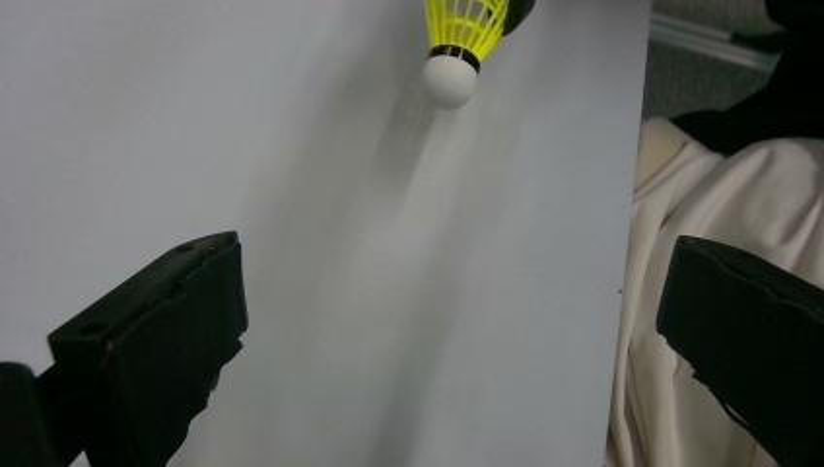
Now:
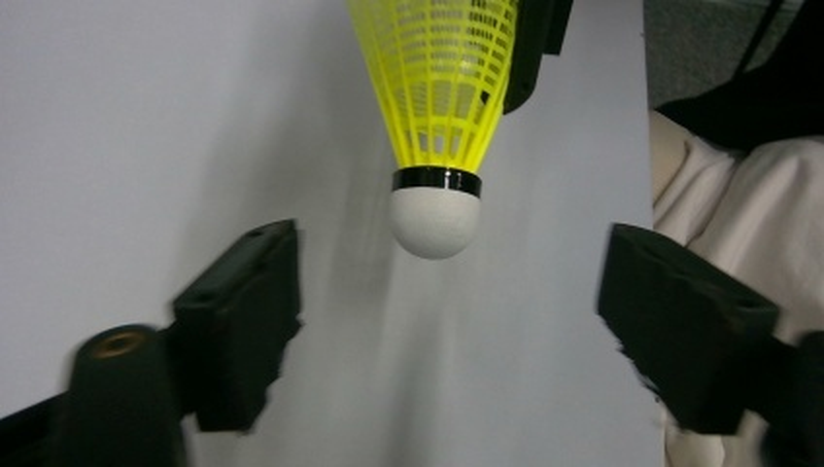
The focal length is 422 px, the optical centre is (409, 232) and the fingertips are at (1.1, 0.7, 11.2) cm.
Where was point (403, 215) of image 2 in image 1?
[429, 71]
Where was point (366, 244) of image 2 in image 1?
[405, 137]
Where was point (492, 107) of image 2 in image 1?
[493, 21]
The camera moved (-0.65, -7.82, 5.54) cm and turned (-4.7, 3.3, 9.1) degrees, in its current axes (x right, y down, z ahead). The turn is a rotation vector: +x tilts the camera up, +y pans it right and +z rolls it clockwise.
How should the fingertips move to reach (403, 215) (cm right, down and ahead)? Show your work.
In image 1: (429, 71)
Lens distortion: small
Corrected for the turn = (429, 71) rotated by (4.7, -3.3, -9.1) degrees = (376, 31)
Disparity in y = 31 - 215 = -184 px
Pixels from centre = 31 - 232 = -201 px
Depth = (focal length · move down - pixels from centre · move ahead) / disparity = (422 · (-7.82) - (-201) · 5.54) / (-184) = (-3300.04 - (-1113.54)) / (-184) = -2186.5 / (-184) = 11.9 cm
Right of the camera = (x - centre x) · depth / focal length = (403 - 409) · 11.9 / 422 = -0.2 cm
Down from the camera = (y - centre y) · depth / focal length = (215 - 232) · 11.9 / 422 = -0.5 cm
From the fingertips = (right, down, depth) - fingertips = (-0.2, -0.5, 11.9) - (1.1, 0.7, 11.2) = (-1.3, -1.2, 0.7) cm
Would closing now pinch that exact spot? maybe
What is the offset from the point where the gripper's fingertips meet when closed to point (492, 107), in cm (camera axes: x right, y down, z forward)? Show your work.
In image 1: (493, 21)
Lens distortion: small
Corrected for the turn = (493, 21) rotated by (4.7, -3.3, -9.1) degrees = (433, -32)
Disparity in y = -32 - 107 = -139 px
Pixels from centre = -32 - 232 = -264 px
Depth = (focal length · move down - pixels from centre · move ahead) / disparity = (422 · (-7.82) - (-264) · 5.54) / (-139) = (-3300.04 - (-1462.56)) / (-139) = -1837.48 / (-139) = 13.2 cm
Right of the camera = (x - centre x) · depth / focal length = (492 - 409) · 13.2 / 422 = 2.6 cm
Down from the camera = (y - centre y) · depth / focal length = (107 - 232) · 13.2 / 422 = -3.9 cm
From the fingertips = (right, down, depth) - fingertips = (2.6, -3.9, 13.2) - (1.1, 0.7, 11.2) = (1.5, -4.6, 2.0) cm
Would closing now pinch that exact spot? no
